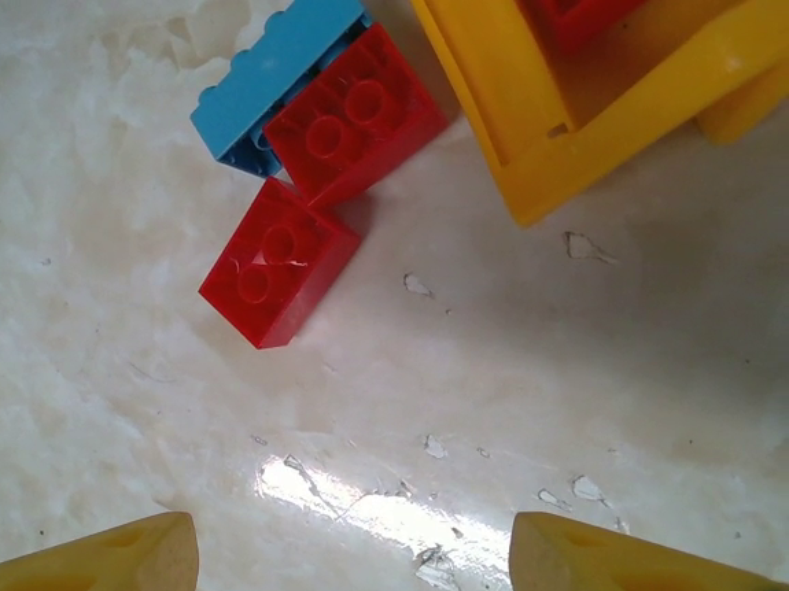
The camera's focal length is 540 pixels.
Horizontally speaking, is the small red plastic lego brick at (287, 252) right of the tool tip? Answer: nope
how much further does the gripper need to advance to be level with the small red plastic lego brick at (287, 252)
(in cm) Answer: 10.1
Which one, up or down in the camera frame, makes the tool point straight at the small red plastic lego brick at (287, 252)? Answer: up
